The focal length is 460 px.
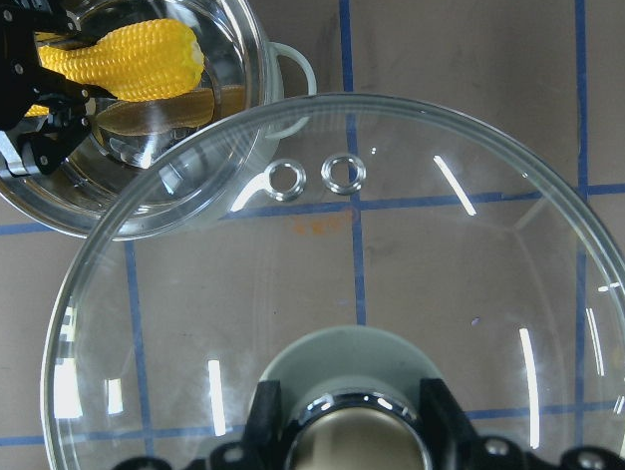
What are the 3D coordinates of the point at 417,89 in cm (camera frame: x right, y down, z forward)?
(10.6, -14.8, 46.5)

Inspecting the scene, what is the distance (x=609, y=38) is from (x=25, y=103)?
0.514 metres

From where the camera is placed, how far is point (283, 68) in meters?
0.462

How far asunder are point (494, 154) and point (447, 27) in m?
0.312

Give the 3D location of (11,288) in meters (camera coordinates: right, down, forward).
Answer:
(-0.325, 0.058, 0.500)

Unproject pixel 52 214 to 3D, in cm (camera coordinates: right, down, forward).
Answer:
(-20.7, -1.7, 36.8)

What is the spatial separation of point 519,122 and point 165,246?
0.369 m

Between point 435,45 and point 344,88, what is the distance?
0.327 feet

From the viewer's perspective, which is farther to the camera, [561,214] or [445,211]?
[445,211]

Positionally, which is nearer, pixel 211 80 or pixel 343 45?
pixel 211 80

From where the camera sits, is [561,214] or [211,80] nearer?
[561,214]

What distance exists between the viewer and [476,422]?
0.492 metres

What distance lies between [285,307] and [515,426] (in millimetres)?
261

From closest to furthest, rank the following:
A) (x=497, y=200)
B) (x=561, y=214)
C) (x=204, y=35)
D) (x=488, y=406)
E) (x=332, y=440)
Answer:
(x=332, y=440) → (x=561, y=214) → (x=204, y=35) → (x=497, y=200) → (x=488, y=406)

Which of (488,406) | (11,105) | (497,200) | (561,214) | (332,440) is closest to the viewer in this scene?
(332,440)

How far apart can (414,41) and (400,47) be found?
1.5 centimetres

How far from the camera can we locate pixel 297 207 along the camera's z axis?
44.6 cm

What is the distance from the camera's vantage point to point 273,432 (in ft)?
0.422

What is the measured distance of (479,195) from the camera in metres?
0.460

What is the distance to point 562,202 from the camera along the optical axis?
19.6cm

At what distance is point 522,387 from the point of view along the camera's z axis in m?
0.457

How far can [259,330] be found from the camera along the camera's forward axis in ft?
1.473

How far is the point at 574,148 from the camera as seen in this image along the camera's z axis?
46.7cm
